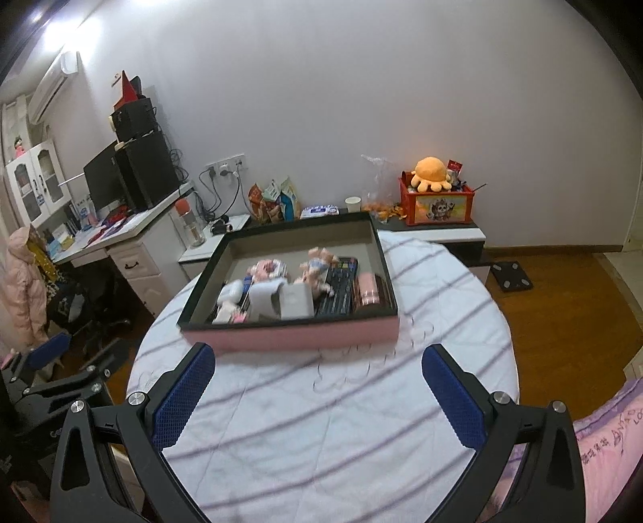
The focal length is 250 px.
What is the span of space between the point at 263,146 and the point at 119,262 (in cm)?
95.6

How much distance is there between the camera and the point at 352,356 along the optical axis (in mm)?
281

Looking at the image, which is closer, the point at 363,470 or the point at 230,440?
the point at 363,470

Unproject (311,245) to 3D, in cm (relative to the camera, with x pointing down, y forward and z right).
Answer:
(-5.8, 47.0, -1.0)

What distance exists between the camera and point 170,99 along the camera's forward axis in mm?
923

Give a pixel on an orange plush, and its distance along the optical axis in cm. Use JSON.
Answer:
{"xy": [432, 173], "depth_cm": 92.9}

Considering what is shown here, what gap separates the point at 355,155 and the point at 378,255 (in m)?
0.93

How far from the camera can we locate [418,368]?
0.25 meters

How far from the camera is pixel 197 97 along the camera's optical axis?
935 mm

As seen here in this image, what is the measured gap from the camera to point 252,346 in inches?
11.92

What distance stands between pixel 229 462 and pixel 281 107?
1272 mm

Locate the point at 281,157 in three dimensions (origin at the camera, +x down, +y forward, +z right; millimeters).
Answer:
(-597, 1146, -177)

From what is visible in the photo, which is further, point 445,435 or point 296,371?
point 296,371

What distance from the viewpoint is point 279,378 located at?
0.28 meters

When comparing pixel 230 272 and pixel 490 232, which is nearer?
pixel 230 272

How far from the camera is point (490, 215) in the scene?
1175 mm

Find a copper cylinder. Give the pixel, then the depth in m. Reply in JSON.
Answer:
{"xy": [368, 288], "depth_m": 0.299}

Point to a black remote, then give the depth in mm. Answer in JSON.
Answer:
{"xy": [342, 286], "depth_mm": 350}

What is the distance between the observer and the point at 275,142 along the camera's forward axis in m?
1.10

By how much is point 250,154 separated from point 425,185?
86.7cm
